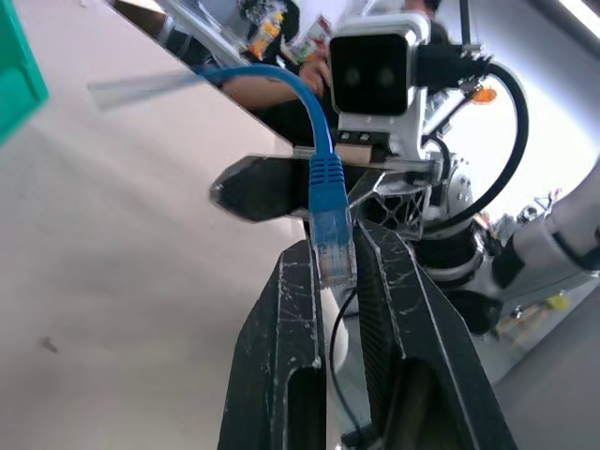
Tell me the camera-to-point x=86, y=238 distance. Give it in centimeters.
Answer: 22 cm
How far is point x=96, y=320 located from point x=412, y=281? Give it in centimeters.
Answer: 17 cm
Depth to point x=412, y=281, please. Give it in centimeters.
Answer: 7 cm
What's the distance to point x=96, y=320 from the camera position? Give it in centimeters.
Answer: 18 cm
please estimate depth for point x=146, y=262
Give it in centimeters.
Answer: 24 cm
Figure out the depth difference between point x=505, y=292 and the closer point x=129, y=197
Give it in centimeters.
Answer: 5 cm
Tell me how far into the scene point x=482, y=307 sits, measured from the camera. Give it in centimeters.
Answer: 33 cm
